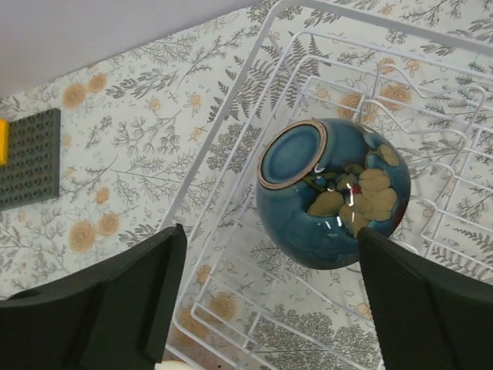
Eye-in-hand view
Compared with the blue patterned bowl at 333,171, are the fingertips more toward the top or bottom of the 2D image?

bottom

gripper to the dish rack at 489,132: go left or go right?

right

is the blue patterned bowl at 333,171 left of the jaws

nope

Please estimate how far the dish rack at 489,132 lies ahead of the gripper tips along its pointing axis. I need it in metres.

0.160 metres

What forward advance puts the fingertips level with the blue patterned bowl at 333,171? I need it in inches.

2.6 inches

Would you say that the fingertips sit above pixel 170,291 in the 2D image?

yep

